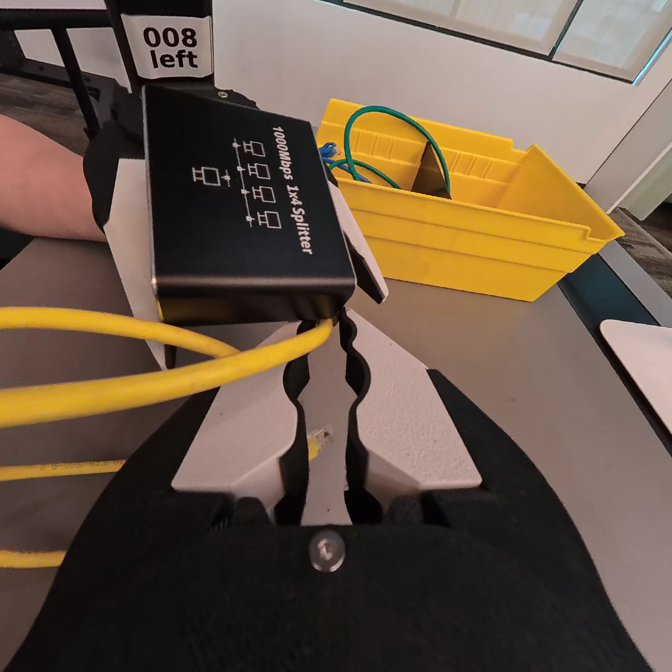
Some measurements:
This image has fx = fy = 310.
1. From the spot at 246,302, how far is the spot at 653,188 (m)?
3.882m.
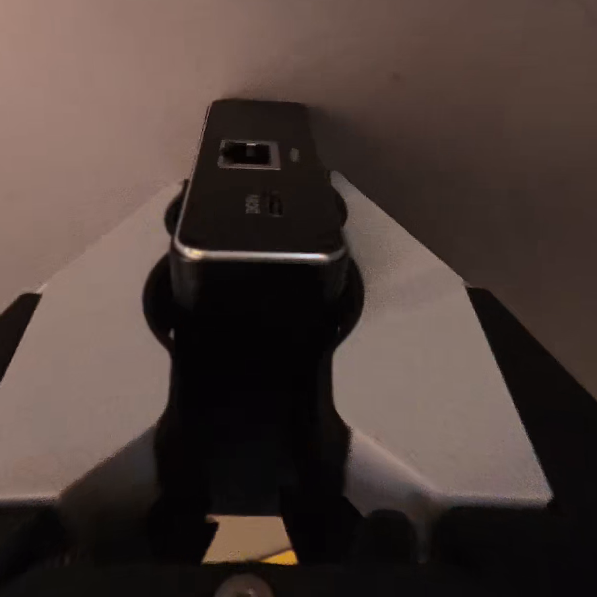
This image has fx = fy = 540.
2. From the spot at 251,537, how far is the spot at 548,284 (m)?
0.176m.
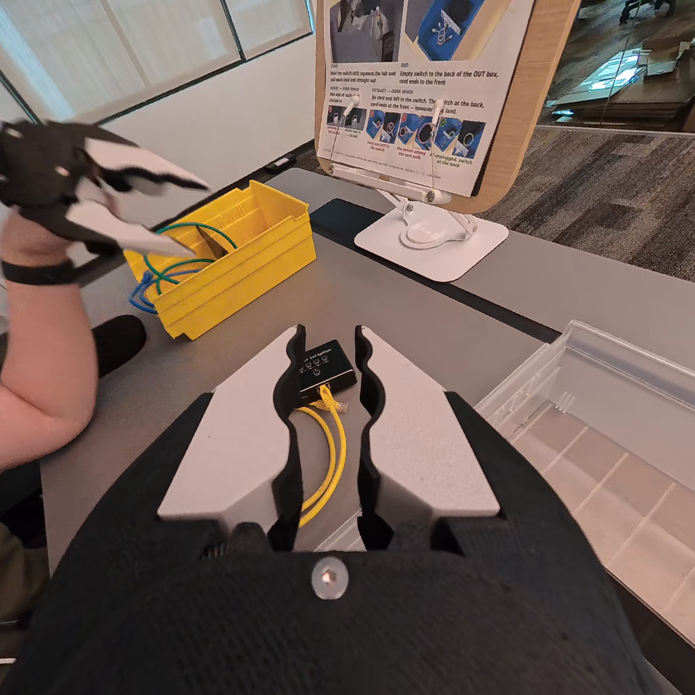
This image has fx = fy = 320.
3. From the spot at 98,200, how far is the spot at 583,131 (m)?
2.902m.
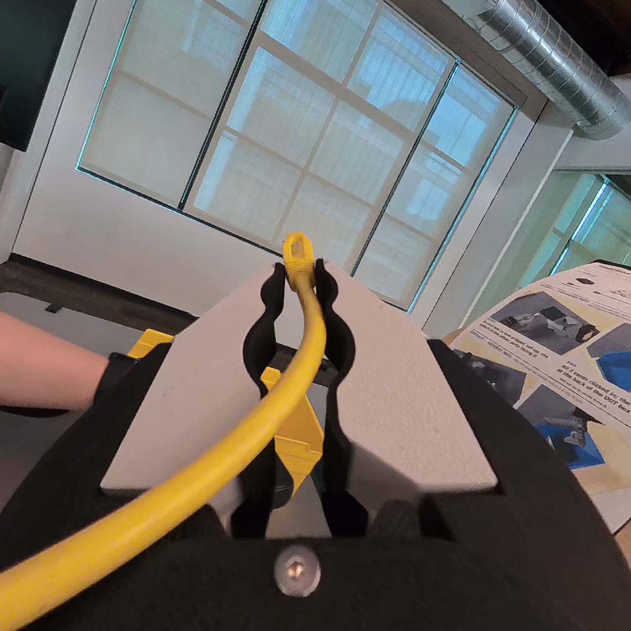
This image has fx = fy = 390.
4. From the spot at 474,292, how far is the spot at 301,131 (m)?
1.992m.
